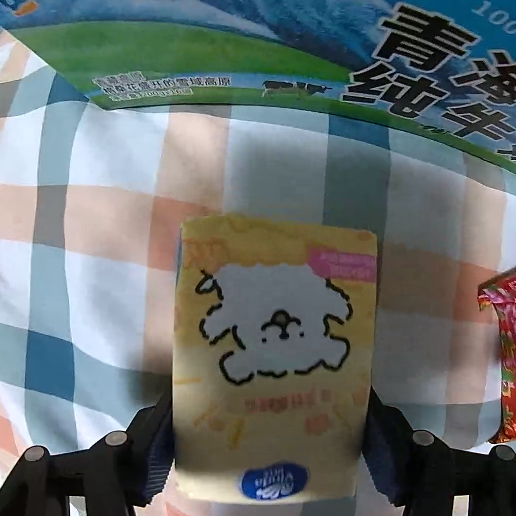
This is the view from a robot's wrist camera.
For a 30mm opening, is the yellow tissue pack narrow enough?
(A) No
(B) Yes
A
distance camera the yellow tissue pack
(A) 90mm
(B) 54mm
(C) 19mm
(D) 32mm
A
